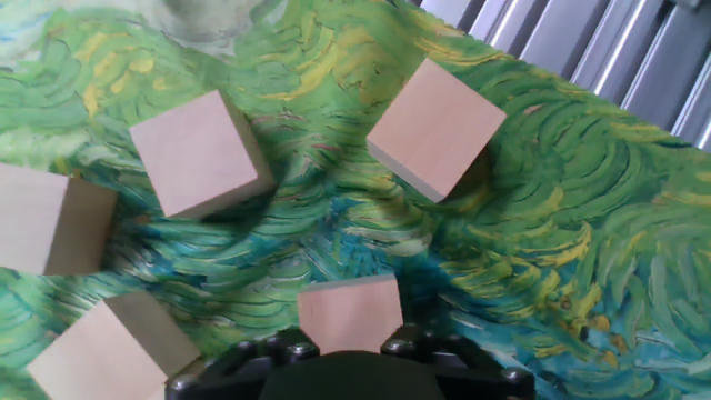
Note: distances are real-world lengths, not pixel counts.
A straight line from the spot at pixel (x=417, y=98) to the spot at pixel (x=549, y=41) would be 12.7 cm long.
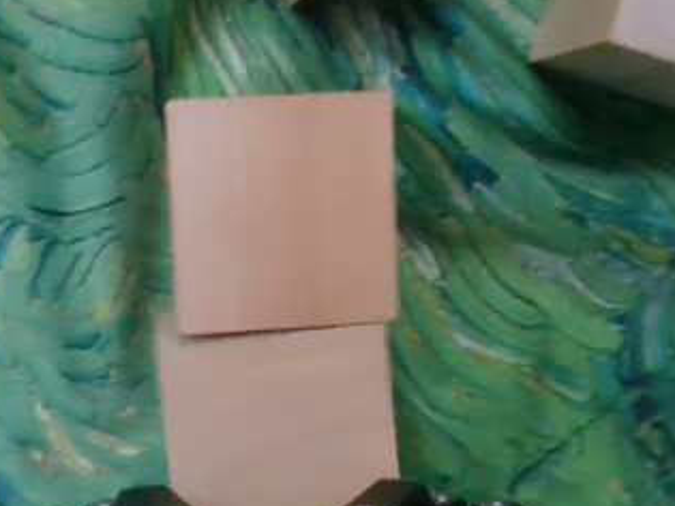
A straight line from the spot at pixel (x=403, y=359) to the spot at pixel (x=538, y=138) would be 8.2 cm long.
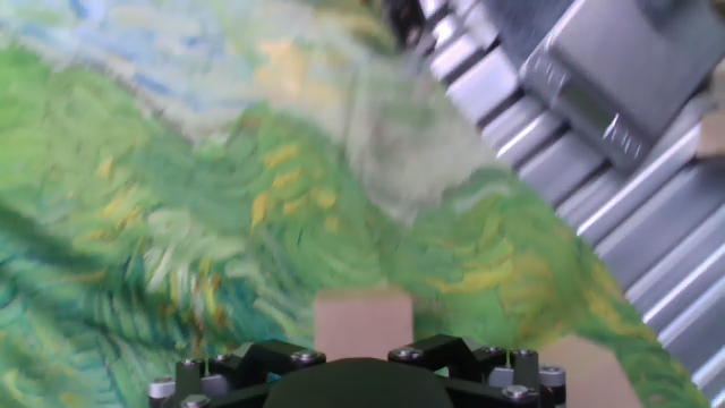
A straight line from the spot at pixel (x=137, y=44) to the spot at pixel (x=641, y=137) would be 35.5 cm long.
